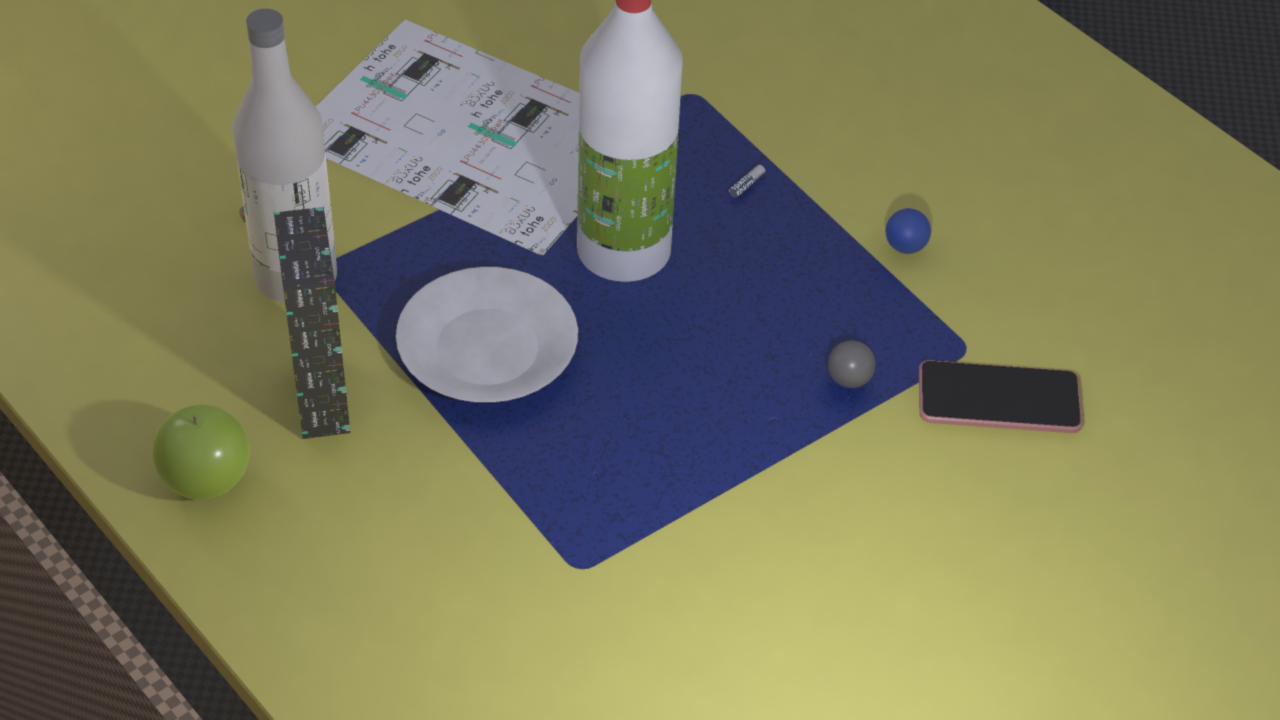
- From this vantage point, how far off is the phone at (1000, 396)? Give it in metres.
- around 1.97 m
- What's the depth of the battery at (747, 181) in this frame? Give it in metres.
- around 2.13 m
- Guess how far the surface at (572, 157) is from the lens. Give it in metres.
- around 2.16 m
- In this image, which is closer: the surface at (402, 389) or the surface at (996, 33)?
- the surface at (402, 389)
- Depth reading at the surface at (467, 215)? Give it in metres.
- around 2.10 m
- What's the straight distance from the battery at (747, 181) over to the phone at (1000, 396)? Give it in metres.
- around 0.34 m
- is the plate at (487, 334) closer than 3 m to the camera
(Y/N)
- Y
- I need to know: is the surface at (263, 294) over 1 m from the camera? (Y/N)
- Y
